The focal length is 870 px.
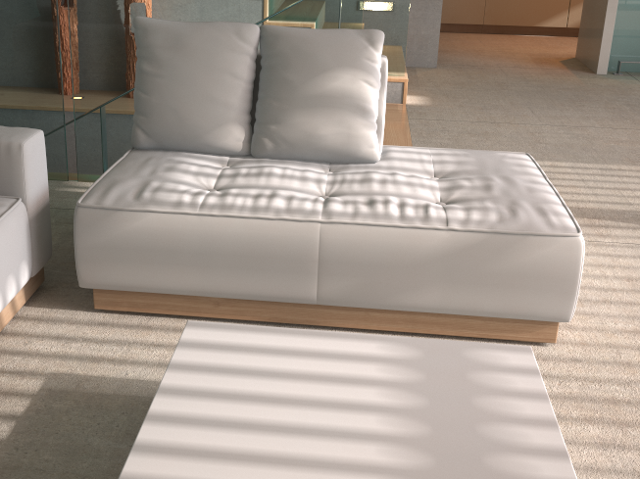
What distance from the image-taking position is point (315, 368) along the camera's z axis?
2.12 meters

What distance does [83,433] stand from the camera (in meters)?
2.23

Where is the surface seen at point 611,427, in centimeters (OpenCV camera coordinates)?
(78, 50, 241)

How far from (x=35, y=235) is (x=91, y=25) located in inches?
55.0

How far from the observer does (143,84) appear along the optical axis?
3.21 metres

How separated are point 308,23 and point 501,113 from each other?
237 centimetres

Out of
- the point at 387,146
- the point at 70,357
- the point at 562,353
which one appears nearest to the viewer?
the point at 70,357

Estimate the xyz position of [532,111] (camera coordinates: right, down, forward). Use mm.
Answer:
(1415, -860, 5893)

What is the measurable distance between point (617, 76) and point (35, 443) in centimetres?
614

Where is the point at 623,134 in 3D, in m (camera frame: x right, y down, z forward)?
(1.83, -0.64, 5.39)

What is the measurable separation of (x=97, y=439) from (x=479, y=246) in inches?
49.0

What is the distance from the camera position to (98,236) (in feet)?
8.91

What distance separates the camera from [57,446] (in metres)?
2.18

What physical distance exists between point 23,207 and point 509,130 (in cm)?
344

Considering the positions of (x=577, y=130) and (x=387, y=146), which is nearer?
(x=387, y=146)

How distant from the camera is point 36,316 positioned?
2.82m

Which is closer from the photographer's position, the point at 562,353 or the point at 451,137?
the point at 562,353

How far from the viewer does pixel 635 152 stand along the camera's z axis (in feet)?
16.5

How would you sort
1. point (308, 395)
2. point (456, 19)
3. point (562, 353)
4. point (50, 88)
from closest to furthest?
point (308, 395) < point (562, 353) < point (50, 88) < point (456, 19)

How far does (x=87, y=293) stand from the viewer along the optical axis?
3.00 meters

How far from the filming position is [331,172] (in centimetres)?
320

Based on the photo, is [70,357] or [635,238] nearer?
[70,357]

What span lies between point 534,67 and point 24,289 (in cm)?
561
